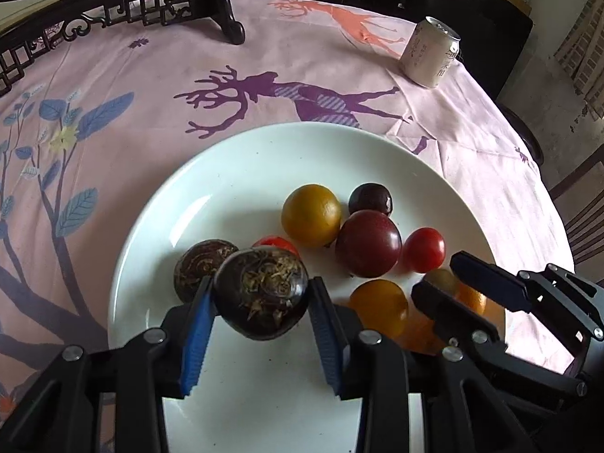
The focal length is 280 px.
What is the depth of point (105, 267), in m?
0.16
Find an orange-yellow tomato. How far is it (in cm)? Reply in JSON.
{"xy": [379, 304], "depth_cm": 13.1}
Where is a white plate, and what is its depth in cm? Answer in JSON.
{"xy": [262, 437], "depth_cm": 11.8}
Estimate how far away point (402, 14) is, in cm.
165.0
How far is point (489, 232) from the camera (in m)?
0.20
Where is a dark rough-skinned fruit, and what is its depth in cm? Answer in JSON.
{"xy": [259, 287], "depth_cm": 10.3}
